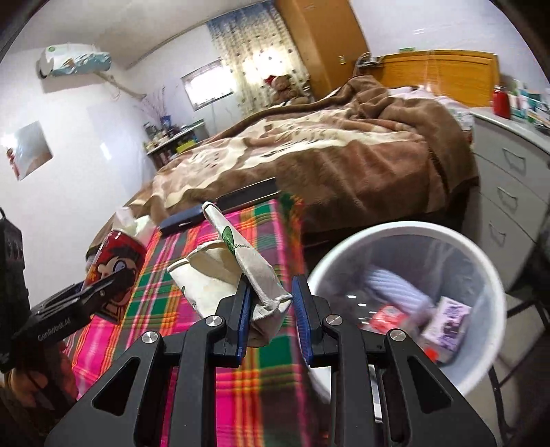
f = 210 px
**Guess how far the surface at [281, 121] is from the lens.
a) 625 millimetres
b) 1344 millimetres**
b) 1344 millimetres

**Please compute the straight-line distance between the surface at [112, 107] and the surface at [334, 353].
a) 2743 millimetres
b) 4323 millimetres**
a) 2743 millimetres

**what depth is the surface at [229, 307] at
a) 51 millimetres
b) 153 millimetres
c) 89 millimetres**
c) 89 millimetres

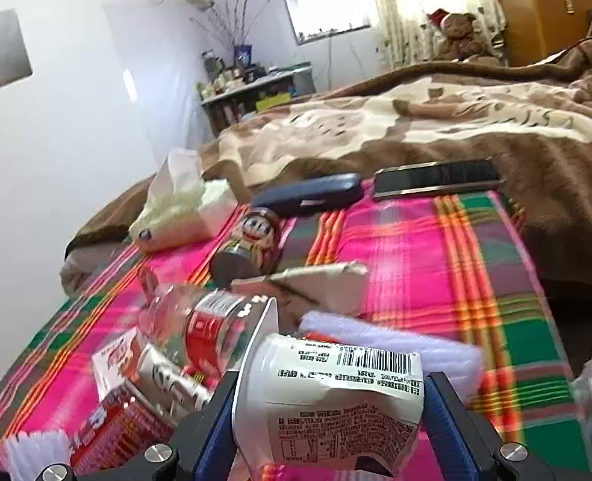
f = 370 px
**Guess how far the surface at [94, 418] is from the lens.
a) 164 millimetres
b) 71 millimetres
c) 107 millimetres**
a) 164 millimetres

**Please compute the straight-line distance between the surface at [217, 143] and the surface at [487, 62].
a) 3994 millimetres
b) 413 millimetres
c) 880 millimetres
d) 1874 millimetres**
d) 1874 millimetres

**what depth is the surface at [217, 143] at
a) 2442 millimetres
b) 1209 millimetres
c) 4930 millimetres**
b) 1209 millimetres

